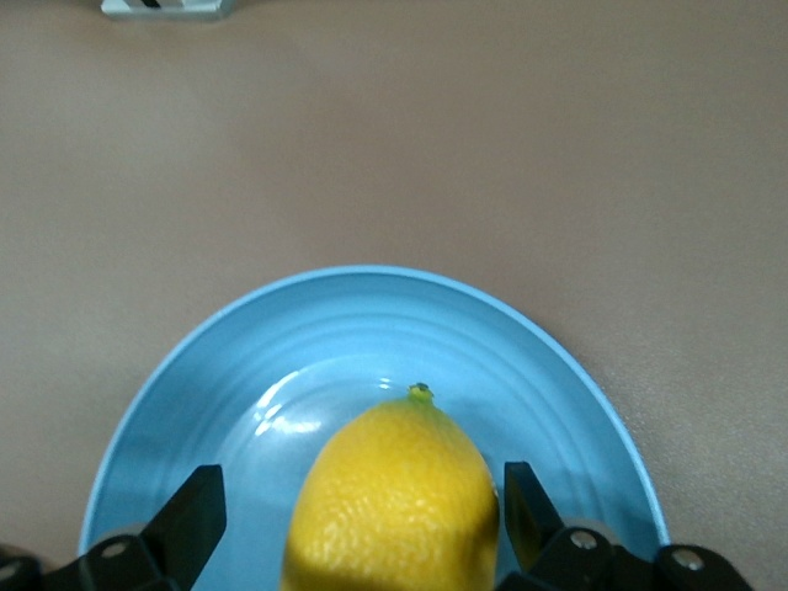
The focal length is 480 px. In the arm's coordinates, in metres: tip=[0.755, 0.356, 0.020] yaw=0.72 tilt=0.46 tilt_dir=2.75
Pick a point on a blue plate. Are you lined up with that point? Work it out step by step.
Blue plate: pixel (324, 344)
Spot straight below the gripper: (365, 470)
Error right in the picture ≈ -0.020 m
Error up in the picture ≈ 0.047 m
Picture right, in the arm's axes = (cos(yaw), sin(yaw)) = (cos(0.72), sin(0.72)) = (0.752, 0.659)
Picture up, in the arm's axes = (-sin(yaw), cos(yaw)) = (-0.659, 0.752)
Move = error right × picture right + error up × picture up = -0.020 × (0.752, 0.659) + 0.047 × (-0.659, 0.752) = (-0.046, 0.022) m
Goal = tip + move = (0.755, 0.356) + (-0.046, 0.022) = (0.709, 0.378) m
Length of the move = √((-0.046)² + 0.022²) = 0.051 m
Lined up (within 0.02 m)? 0.051 ≥ 0.02, so no
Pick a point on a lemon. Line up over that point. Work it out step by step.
Lemon: pixel (395, 514)
Spot straight below the gripper: (365, 470)
Error right in the picture ≈ 0.020 m
Error up in the picture ≈ -0.008 m
Picture right, in the arm's axes = (cos(yaw), sin(yaw)) = (cos(0.72), sin(0.72)) = (0.752, 0.659)
Picture up, in the arm's axes = (-sin(yaw), cos(yaw)) = (-0.659, 0.752)
Move = error right × picture right + error up × picture up = 0.020 × (0.752, 0.659) + (-0.008) × (-0.659, 0.752) = (0.020, 0.007) m
Goal = tip + move = (0.755, 0.356) + (0.020, 0.007) = (0.775, 0.363) m
Length of the move = √(0.020² + 0.007²) = 0.021 m
Already lined up (within 0.02 m)? 0.021 ≥ 0.02, so no
